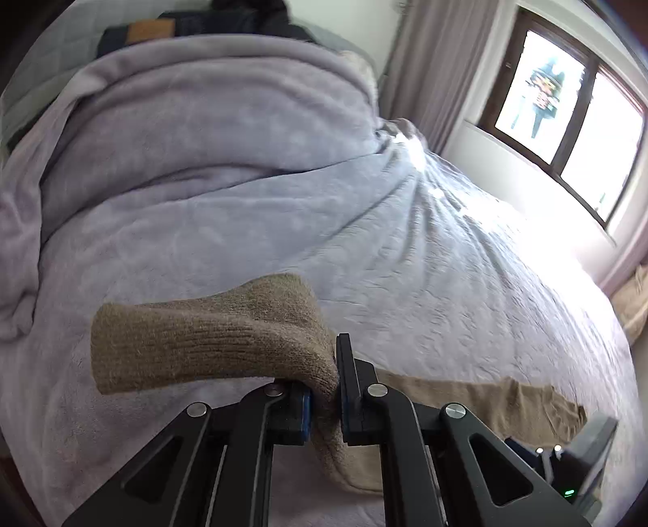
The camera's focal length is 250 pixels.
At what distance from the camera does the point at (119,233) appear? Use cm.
18.3 centimeters
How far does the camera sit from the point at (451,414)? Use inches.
2.3 inches
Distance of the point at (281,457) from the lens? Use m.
0.148 meters
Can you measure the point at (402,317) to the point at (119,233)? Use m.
0.337 meters
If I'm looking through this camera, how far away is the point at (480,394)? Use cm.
23.5 centimeters
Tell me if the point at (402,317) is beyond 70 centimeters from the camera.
No
